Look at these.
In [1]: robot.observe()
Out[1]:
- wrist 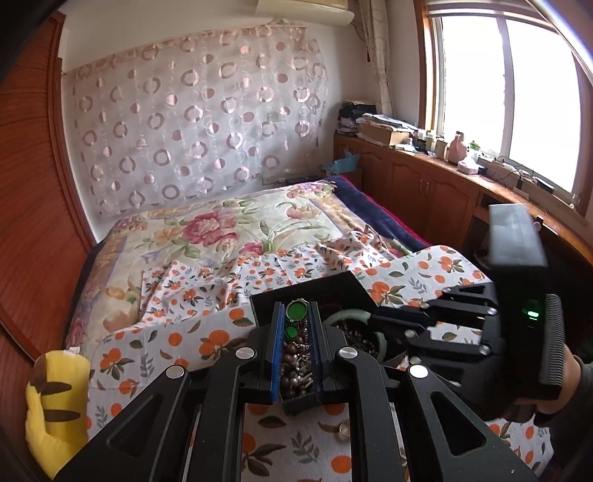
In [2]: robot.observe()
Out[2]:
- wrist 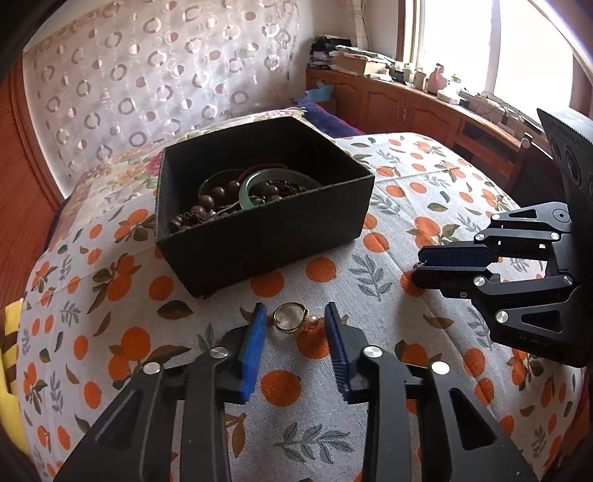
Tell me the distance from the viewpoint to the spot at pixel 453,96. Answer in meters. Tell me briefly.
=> Around 0.86 meters.
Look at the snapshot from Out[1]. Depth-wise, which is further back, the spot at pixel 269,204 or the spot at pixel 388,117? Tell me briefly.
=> The spot at pixel 388,117 is further.
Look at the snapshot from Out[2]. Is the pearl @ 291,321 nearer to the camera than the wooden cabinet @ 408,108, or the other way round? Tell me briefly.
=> The pearl is closer.
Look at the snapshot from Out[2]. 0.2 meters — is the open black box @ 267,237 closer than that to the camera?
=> Yes
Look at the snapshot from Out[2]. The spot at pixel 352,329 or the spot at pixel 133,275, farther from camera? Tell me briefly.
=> The spot at pixel 133,275 is more distant.
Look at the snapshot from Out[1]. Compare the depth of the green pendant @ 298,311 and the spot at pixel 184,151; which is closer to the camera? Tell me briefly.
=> That's the green pendant @ 298,311.
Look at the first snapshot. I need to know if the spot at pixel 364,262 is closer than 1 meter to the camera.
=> Yes
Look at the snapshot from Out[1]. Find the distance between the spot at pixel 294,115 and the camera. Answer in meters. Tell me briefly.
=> About 1.77 meters from the camera.
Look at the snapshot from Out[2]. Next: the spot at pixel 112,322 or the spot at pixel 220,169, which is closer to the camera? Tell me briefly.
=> Pretty sure it's the spot at pixel 112,322.
